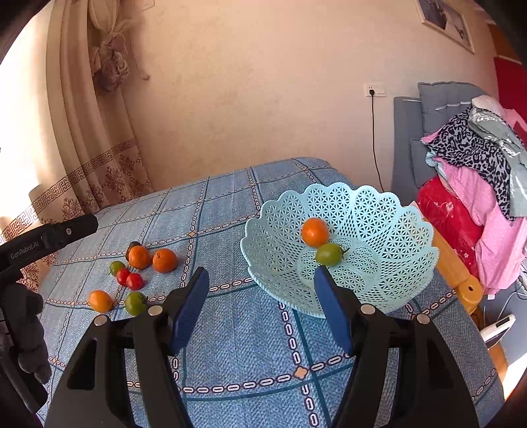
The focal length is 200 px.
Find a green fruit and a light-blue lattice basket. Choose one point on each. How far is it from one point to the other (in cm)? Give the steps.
Green fruit: at (328, 253), depth ≈ 21.7 cm
Light-blue lattice basket: at (378, 214), depth ≈ 25.1 cm
Offset in the image plane ≈ 10.0 cm
Depth offset = 25.1 − 21.7 = 3.4 cm
Total distance = √(offset in the image plane² + depth offset²) = √(10.0² + 3.4²) = 10.6 cm
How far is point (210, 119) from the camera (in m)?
1.036
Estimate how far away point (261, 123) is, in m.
1.085
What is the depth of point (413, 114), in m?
0.970
